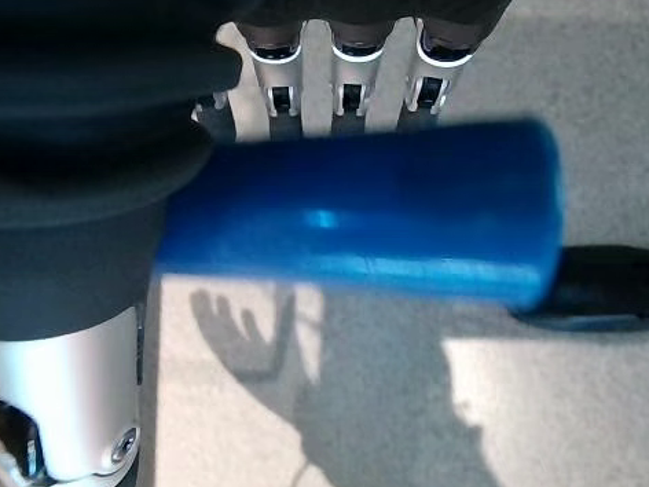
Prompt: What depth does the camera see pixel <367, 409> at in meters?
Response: 0.41 m

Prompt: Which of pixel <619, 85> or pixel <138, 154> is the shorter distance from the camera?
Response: pixel <138, 154>

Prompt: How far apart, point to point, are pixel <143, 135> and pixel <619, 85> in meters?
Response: 0.47 m

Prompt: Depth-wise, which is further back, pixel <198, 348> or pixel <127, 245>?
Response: pixel <198, 348>

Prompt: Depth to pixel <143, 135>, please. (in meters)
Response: 0.06 m

